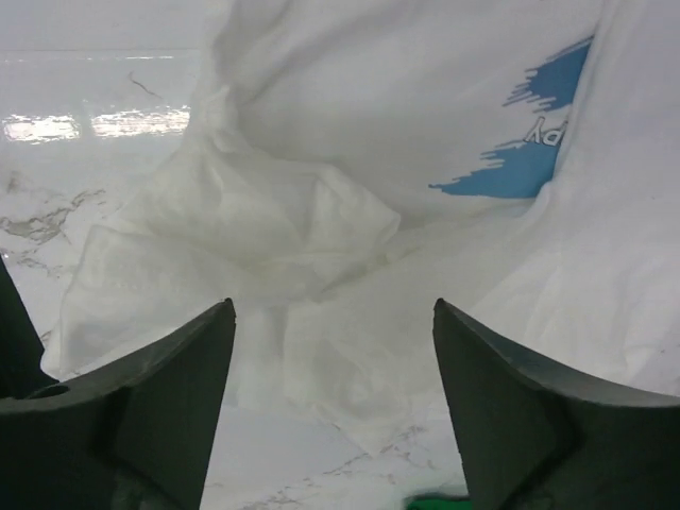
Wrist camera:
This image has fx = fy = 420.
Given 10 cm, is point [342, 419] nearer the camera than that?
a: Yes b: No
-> b
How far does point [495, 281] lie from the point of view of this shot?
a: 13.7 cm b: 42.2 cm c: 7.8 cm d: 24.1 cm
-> d
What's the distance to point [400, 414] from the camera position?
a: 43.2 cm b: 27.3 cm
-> b
